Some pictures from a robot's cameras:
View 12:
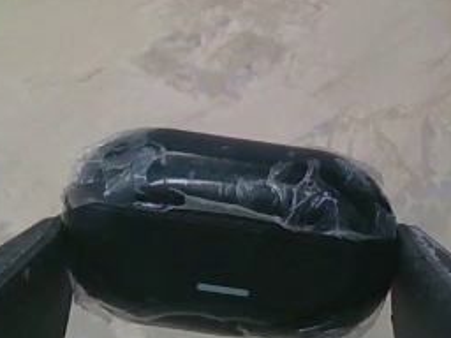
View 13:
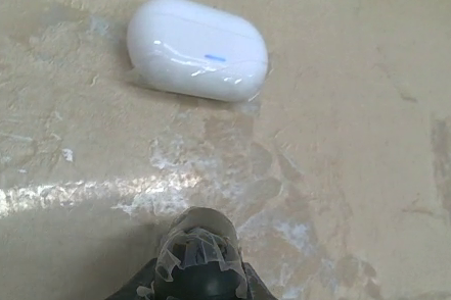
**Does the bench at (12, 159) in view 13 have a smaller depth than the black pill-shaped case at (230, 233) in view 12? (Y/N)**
N

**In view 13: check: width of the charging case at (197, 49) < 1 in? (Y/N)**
N

